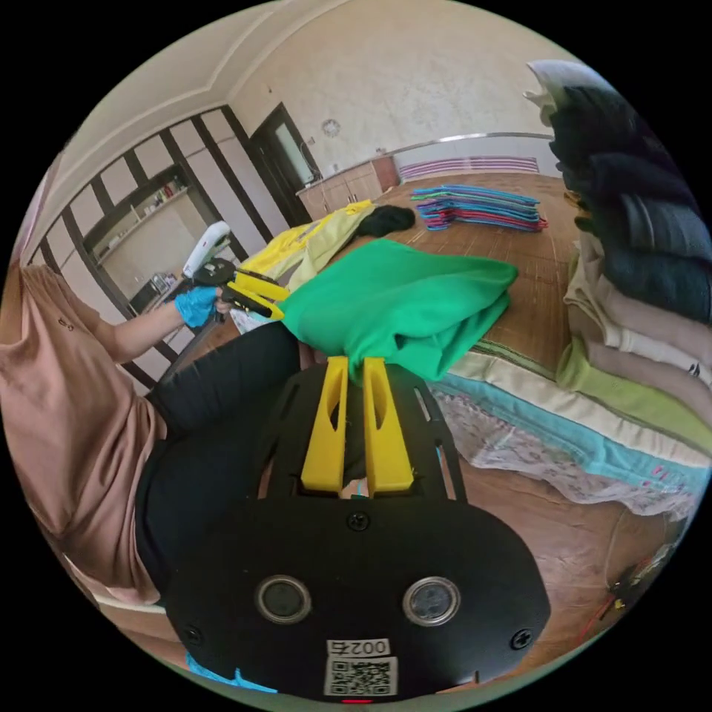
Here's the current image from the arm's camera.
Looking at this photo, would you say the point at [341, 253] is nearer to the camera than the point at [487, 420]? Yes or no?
No

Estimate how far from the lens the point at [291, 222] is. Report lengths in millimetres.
3355 mm

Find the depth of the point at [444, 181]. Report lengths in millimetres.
1361 mm

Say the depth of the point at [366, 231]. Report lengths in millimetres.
751 mm

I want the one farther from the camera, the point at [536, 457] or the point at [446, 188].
The point at [446, 188]

